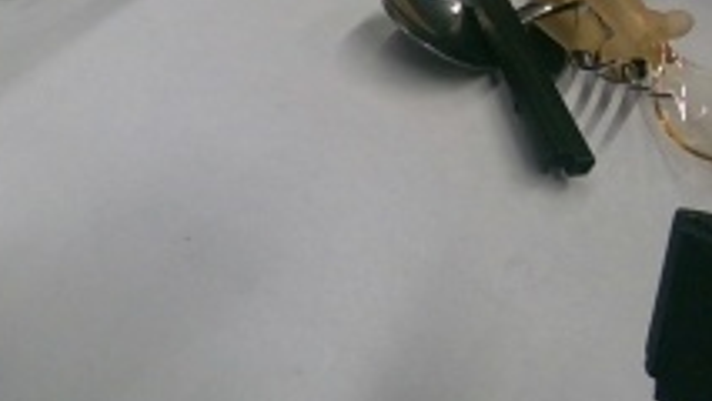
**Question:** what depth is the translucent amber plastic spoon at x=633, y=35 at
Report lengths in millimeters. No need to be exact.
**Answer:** around 236 mm

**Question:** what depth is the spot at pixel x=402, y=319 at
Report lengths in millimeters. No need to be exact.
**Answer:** around 167 mm

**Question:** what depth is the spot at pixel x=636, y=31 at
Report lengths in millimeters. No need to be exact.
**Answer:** around 236 mm

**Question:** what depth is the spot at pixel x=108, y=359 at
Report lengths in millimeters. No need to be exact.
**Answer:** around 143 mm

